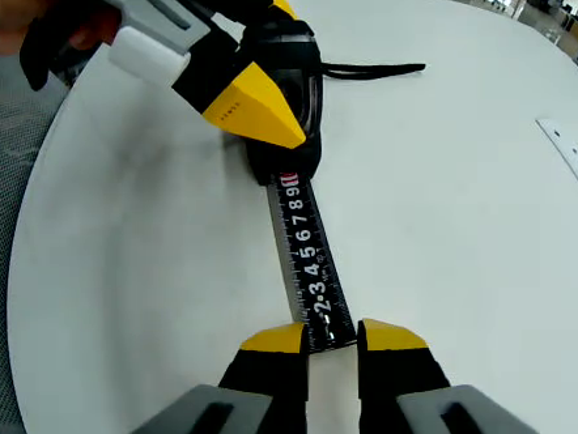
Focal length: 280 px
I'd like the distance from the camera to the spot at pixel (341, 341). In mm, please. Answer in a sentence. Measured from the camera, the spot at pixel (341, 341) is 119 mm away.
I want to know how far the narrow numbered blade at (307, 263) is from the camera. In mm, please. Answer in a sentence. Seen from the camera, the narrow numbered blade at (307, 263) lies at a depth of 138 mm.
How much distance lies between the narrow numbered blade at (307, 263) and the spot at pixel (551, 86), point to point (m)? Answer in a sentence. The real-world distance between the narrow numbered blade at (307, 263) and the spot at pixel (551, 86) is approximately 0.503 m.
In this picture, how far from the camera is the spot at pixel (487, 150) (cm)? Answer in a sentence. In this image, the depth of the spot at pixel (487, 150) is roughly 19.0 cm.
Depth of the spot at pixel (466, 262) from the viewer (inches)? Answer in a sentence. Seen from the camera, the spot at pixel (466, 262) lies at a depth of 5.7 in.
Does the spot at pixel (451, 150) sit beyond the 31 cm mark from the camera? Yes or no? no
